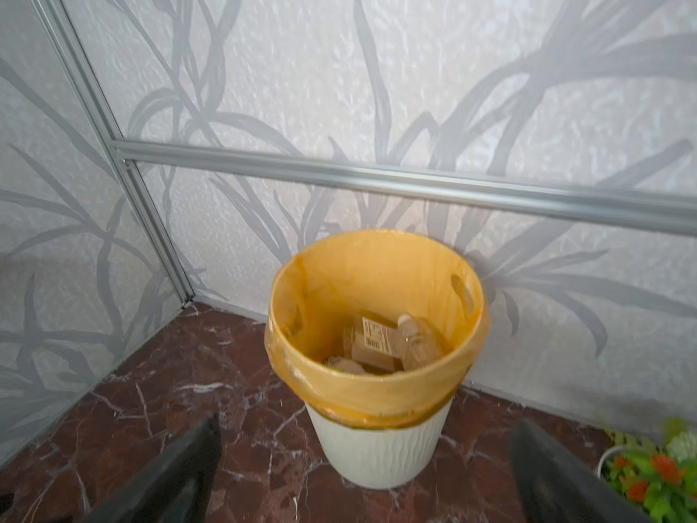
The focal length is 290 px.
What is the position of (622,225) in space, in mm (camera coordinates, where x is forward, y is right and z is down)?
(353, 343, -43)

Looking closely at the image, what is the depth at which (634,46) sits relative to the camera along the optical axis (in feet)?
0.908

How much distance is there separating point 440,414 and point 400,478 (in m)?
0.158

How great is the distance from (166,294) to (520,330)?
87.7 cm

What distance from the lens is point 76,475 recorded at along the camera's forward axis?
0.511 meters

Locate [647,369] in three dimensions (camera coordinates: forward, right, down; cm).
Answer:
(43.5, 46.3, 15.7)

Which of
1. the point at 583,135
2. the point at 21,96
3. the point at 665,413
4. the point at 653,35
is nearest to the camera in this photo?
the point at 653,35

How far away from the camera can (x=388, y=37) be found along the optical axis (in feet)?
1.186

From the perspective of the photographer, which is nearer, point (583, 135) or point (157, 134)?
point (583, 135)

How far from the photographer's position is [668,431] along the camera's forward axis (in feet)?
1.260

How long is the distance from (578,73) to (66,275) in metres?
0.920

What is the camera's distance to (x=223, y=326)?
0.752m

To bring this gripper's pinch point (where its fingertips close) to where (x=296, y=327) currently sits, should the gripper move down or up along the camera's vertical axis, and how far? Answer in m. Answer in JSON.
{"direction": "down", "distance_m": 0.029}

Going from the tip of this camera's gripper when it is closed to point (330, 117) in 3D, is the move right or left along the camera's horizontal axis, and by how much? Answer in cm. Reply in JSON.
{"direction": "left", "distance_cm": 2.9}

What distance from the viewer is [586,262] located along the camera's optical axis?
396 mm

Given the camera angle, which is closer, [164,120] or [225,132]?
[225,132]

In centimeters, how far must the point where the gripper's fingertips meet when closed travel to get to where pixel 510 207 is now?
36.2

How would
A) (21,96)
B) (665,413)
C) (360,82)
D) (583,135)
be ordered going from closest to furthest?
(583,135) → (360,82) → (665,413) → (21,96)

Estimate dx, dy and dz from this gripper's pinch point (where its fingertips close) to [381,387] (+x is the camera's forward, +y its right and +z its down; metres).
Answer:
(0.176, 0.028, 0.058)

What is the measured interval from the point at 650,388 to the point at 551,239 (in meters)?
0.297

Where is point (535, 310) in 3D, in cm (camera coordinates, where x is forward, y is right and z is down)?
(46.6, 30.5, 7.5)

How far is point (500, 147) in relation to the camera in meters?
0.370

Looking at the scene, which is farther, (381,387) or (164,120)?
(164,120)

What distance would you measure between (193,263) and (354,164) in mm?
573

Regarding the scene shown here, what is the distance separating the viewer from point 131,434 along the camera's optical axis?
559mm

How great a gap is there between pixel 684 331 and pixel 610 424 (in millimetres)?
213

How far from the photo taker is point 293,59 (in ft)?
1.390
